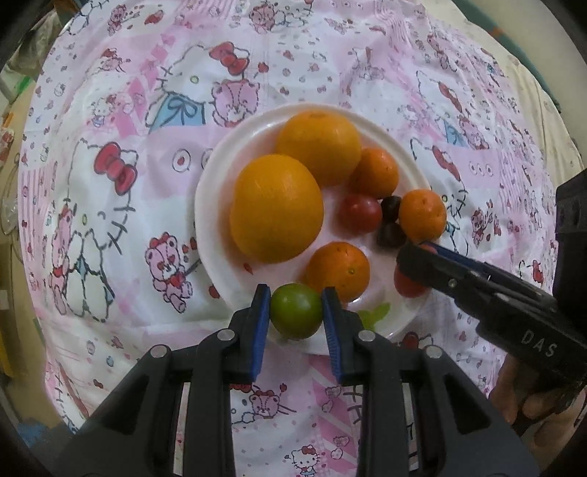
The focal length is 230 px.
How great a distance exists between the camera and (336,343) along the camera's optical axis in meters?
0.076

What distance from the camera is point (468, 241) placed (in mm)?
202

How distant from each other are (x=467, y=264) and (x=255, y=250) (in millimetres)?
142

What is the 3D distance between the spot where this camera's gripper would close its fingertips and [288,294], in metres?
0.021

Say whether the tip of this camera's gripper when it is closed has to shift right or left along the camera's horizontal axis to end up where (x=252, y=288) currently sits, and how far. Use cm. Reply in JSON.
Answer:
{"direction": "left", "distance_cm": 2.7}

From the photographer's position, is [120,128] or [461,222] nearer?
[120,128]

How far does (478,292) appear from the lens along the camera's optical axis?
0.076 meters

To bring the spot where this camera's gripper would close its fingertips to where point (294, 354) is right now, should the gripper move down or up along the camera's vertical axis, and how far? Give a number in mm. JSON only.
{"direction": "down", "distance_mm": 53}

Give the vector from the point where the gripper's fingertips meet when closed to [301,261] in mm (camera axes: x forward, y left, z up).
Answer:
(33, -5, 16)

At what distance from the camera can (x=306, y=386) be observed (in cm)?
14.8

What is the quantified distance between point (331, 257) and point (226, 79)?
0.182 m

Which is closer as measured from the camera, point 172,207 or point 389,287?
point 172,207

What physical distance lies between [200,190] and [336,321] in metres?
0.109

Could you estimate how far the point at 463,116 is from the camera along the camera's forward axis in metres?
0.236

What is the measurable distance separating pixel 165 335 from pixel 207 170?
4.49 inches

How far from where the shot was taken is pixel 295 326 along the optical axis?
106 mm

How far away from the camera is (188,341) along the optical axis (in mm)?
130

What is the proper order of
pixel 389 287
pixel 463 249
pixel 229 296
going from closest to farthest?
pixel 229 296 → pixel 389 287 → pixel 463 249

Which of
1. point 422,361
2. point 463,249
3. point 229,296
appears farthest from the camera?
point 463,249

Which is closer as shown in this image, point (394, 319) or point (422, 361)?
point (422, 361)

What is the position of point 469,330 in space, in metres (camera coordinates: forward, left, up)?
(0.173, -0.188, -0.101)

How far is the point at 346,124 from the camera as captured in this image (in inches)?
5.66

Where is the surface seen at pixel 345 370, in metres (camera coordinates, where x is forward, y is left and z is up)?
(0.064, -0.017, -0.045)

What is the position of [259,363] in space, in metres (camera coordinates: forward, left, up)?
(0.073, 0.013, -0.047)

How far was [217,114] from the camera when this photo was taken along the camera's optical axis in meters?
0.159

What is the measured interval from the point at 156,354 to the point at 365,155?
0.585 ft

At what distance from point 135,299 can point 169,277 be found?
0.030 meters
